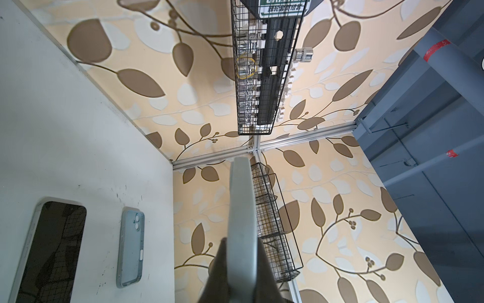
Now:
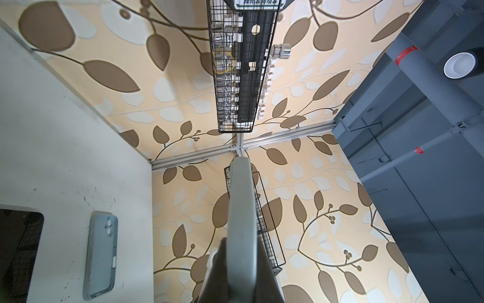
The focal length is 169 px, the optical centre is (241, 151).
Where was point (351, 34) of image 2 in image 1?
[375, 32]
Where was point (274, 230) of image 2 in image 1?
[291, 233]
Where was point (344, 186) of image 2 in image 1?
[366, 191]
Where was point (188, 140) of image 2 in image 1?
[206, 141]
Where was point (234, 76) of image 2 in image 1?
[255, 81]
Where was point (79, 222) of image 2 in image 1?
[113, 216]
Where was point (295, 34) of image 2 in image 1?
[315, 36]
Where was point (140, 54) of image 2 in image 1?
[167, 62]
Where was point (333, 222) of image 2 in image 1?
[353, 227]
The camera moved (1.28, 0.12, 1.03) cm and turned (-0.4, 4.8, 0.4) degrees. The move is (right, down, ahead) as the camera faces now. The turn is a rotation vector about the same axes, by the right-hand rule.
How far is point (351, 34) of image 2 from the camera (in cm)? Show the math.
Same point in image 1: (375, 32)
Lens distortion: small, but non-square pixels can throw off triangulation
Estimated depth ≈ 49.6 cm
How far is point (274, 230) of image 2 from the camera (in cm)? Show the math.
Same point in image 1: (291, 233)
Lens distortion: small, but non-square pixels can throw off triangulation
Estimated depth ≈ 69.3 cm
